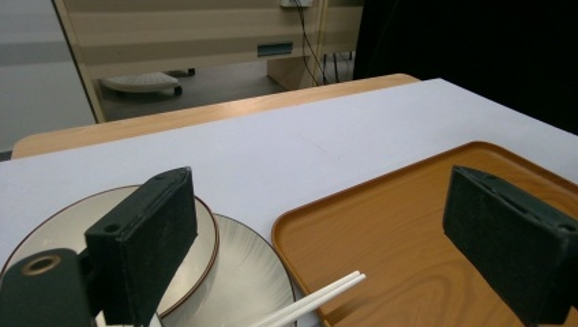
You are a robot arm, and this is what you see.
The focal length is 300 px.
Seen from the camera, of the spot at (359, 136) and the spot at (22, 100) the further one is the spot at (22, 100).
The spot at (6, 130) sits 106.9cm from the camera.
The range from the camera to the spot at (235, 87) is 189.9cm.
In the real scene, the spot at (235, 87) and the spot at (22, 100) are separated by 107.4cm, point to point.
